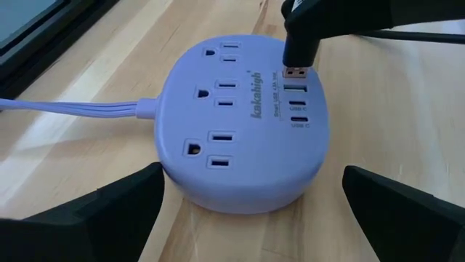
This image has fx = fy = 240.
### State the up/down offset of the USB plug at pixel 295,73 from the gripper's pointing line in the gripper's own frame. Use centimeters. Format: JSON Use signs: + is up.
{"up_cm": 4.3}

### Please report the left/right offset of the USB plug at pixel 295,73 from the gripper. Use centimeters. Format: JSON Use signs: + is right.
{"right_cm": 2.1}

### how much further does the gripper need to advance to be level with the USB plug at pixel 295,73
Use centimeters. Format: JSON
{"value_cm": 2.7}

